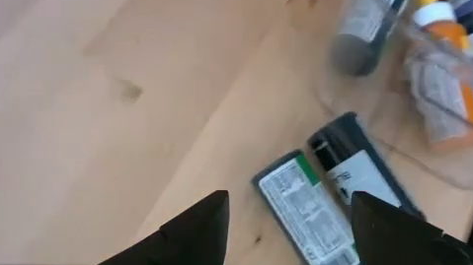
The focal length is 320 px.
TCP approach offset of the dark tube at pixel (x=311, y=215) (centimeters) = 6.0
the dark tube at pixel (x=311, y=215) left/right from fingers (centimeters; use signs: + is right) = +1.9
EE-frame vertical error the dark tube at pixel (x=311, y=215) (centimeters; positive means up) = -4.0
